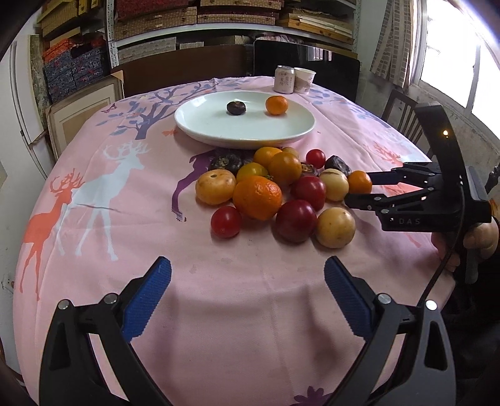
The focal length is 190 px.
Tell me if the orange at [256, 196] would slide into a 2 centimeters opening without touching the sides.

no

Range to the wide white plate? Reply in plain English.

Estimated at 34.3 centimeters.

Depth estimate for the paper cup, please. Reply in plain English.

The paper cup sits about 48.6 centimeters away.

